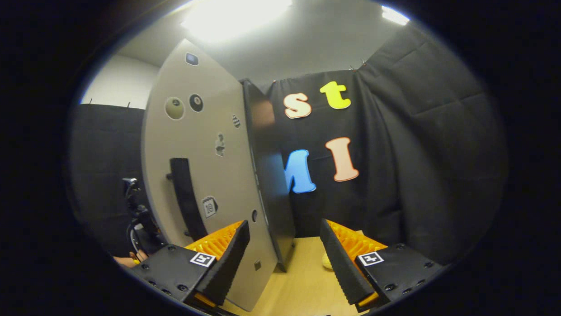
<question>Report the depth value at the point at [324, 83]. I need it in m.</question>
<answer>Estimated at 0.969m.</answer>
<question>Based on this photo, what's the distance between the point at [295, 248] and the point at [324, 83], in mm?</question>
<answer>They're about 1328mm apart.</answer>
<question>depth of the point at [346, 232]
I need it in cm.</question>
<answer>Looks like 10.4cm.</answer>
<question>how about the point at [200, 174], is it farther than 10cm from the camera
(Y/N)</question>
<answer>Y.</answer>
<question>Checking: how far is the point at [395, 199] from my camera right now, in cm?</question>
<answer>I'd estimate 65.1cm.</answer>
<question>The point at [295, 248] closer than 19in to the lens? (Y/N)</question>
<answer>N.</answer>
